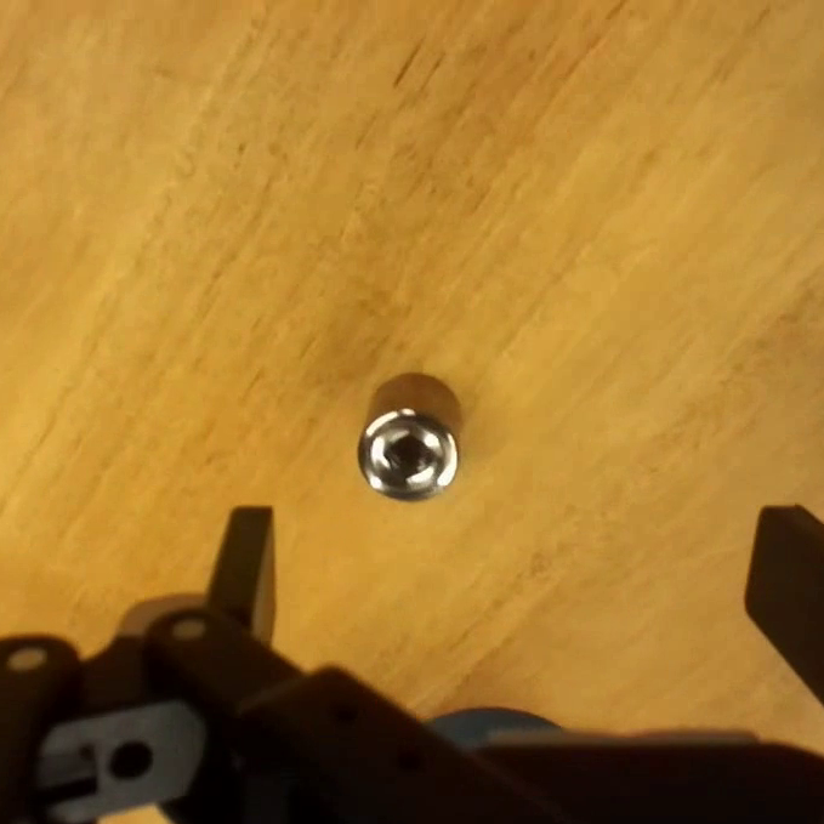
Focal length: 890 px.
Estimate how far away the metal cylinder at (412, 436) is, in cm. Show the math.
Actual size: about 2.4 cm
Opposite edges: (362, 435), (457, 438)
Apparent size = sqrt((457 - 362)^2 + (438 - 435)^2) = 95 px
Distance from the camera = focal length * actual size / apparent size = 890 * 2.4 / 95 = 22.5 cm
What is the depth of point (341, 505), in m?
0.272
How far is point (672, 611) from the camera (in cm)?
27.0
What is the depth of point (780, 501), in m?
0.251
